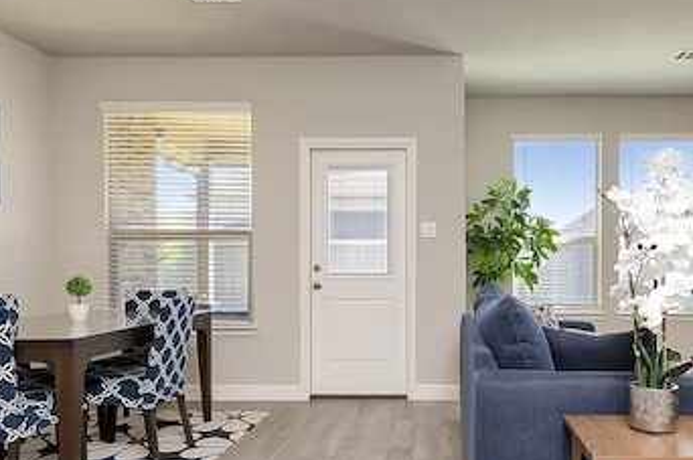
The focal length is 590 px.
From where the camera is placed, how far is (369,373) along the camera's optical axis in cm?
468

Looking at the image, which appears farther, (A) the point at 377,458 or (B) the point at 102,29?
(B) the point at 102,29

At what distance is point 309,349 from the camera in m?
4.75

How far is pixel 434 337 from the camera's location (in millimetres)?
4565

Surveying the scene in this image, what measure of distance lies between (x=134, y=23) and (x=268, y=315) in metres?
2.25

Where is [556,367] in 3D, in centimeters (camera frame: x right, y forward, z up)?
(84, 225, -55)

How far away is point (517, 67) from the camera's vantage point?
4.90 metres

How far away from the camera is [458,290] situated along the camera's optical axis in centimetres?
457

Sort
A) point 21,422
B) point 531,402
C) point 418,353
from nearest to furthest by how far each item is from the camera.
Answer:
point 531,402 → point 21,422 → point 418,353

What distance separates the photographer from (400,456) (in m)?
3.23

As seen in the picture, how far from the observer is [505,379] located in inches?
81.8

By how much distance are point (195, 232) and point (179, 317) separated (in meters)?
1.66

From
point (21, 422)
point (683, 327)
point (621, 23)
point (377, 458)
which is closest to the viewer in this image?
point (21, 422)

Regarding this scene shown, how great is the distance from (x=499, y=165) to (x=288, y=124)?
220cm

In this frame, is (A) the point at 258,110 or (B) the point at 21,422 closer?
(B) the point at 21,422

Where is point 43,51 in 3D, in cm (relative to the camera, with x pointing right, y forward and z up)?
(-229, 513, 136)

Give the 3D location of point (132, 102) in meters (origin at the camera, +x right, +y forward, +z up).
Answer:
(-1.65, 5.10, 0.99)

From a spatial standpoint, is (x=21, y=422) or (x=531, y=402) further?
(x=21, y=422)

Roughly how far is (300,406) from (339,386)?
0.36 m

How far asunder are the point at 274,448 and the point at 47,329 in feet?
4.41

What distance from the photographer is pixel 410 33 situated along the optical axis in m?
4.27

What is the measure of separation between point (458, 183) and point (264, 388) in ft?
7.32

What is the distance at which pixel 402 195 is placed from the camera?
4.71 m
